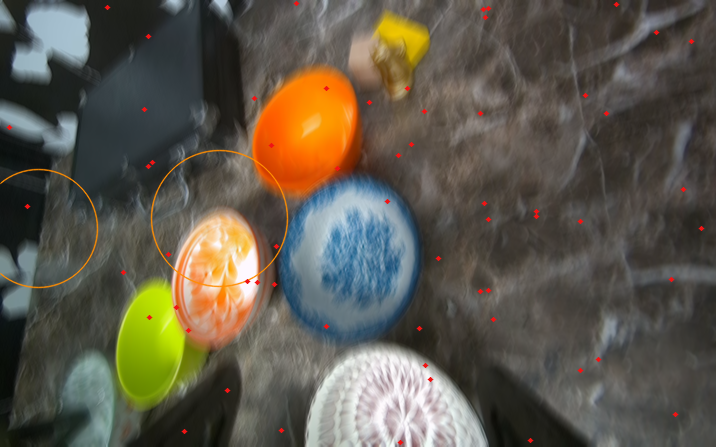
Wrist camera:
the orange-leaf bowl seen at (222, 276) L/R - left
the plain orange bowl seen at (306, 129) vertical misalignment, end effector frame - up 5.8 centimetres
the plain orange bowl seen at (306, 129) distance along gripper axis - 21.7 centimetres
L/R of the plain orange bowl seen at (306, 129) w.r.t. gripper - left
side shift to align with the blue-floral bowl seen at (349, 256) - left 0.6 centimetres
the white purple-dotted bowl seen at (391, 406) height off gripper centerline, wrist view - down 11.3 centimetres
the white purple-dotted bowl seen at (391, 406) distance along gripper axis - 5.5 centimetres
